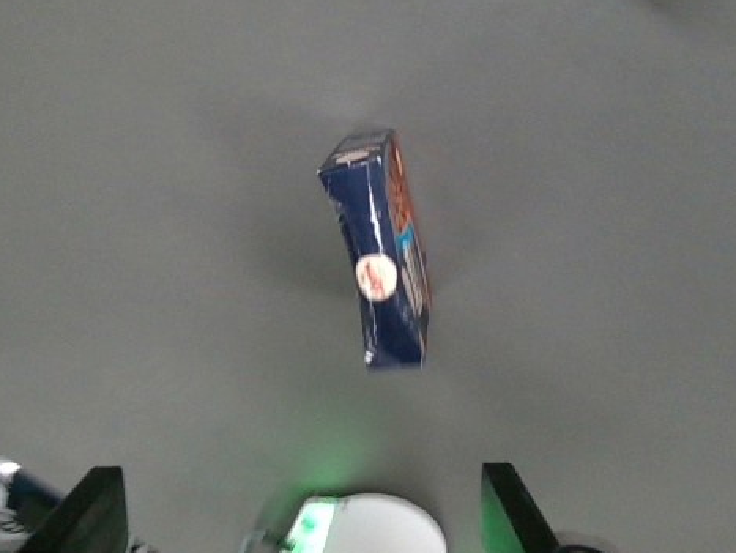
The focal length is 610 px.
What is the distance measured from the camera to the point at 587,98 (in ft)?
1.51

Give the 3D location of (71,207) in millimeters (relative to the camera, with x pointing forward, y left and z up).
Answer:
(545, 271, 63)

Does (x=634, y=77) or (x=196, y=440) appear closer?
(x=634, y=77)

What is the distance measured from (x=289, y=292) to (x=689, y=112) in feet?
1.15

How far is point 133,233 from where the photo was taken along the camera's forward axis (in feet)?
1.80

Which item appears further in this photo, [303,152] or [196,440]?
[196,440]

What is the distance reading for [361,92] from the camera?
474 millimetres

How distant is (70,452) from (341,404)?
12.27 inches

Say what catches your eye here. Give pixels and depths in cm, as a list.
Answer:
- cookie box [379,249]: 36.3 cm

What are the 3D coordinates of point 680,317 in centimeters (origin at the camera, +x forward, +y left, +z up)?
(52.0, -26.0, -3.4)

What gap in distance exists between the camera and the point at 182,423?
620 millimetres

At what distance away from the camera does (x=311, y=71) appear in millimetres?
473

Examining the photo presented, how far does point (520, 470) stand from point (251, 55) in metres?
0.45

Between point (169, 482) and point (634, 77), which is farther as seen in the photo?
point (169, 482)

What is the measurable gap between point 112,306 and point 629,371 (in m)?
0.48

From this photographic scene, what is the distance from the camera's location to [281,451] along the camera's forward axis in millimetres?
619

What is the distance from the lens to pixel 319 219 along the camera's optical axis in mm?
518

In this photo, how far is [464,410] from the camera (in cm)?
57.6
